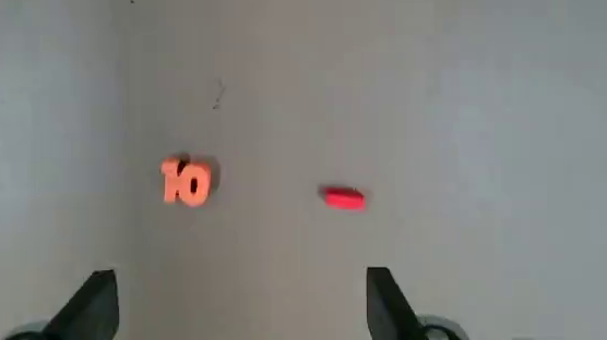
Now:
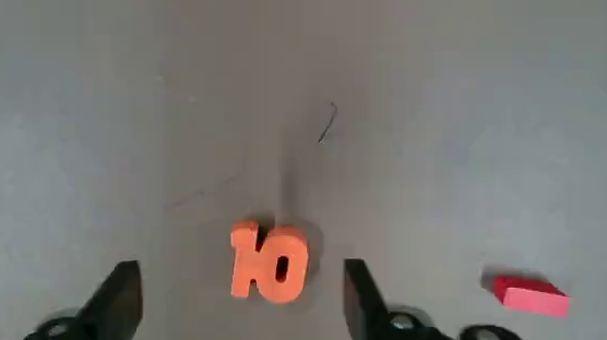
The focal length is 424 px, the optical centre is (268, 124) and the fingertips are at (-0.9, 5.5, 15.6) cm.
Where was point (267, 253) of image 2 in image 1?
[184, 177]
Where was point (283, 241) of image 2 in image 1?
[193, 169]
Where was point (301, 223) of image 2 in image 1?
[206, 158]
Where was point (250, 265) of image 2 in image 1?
[174, 184]
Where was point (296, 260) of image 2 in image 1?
[202, 180]
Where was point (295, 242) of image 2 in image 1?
[200, 170]
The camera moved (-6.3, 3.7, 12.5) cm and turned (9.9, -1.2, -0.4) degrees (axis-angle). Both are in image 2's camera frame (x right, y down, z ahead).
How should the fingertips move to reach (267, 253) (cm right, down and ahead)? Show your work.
In image 1: (184, 177)
Lens distortion: small
Without the rotation = (184, 177) rotated by (-9.9, 1.2, 0.4) degrees = (190, 253)
Disparity in x = 190 - 267 = -77 px
Pixels from centre = 190 - 268 = -78 px
Depth = (focal length × move right - pixels from centre × move ahead) / disparity = (424 × (-6.3) - (-78) × 12.5) / (-77) = (-2671.2 - (-975)) / (-77) = -1696.2 / (-77) = 22.0 cm
Right of the camera = (x - centre x) × depth / focal length = (267 - 268) × 22.0 / 424 = -0.1 cm
Down from the camera = (y - centre y) × depth / focal length = (253 - 124) × 22.0 / 424 = 6.7 cm
From the fingertips = (right, down, depth) - fingertips = (-0.1, 6.7, 22.0) - (-0.9, 5.5, 15.6) = (0.8, 1.2, 6.4) cm
Is that point where the fingertips would close? no
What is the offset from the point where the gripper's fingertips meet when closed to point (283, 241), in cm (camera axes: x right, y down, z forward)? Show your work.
In image 1: (193, 169)
Lens distortion: small
Without the rotation = (193, 169) rotated by (-9.9, 1.2, 0.4) degrees = (199, 244)
Disparity in x = 199 - 283 = -84 px
Pixels from centre = 199 - 268 = -69 px
Depth = (focal length × move right - pixels from centre × move ahead) / disparity = (424 × (-6.3) - (-69) × 12.5) / (-84) = (-2671.2 - (-862.5)) / (-84) = -1808.7 / (-84) = 21.5 cm
Right of the camera = (x - centre x) × depth / focal length = (283 - 268) × 21.5 / 424 = 0.8 cm
Down from the camera = (y - centre y) × depth / focal length = (241 - 124) × 21.5 / 424 = 5.9 cm
From the fingertips = (right, down, depth) - fingertips = (0.8, 5.9, 21.5) - (-0.9, 5.5, 15.6) = (1.7, 0.4, 5.9) cm
Is that point where the fingertips would close? no
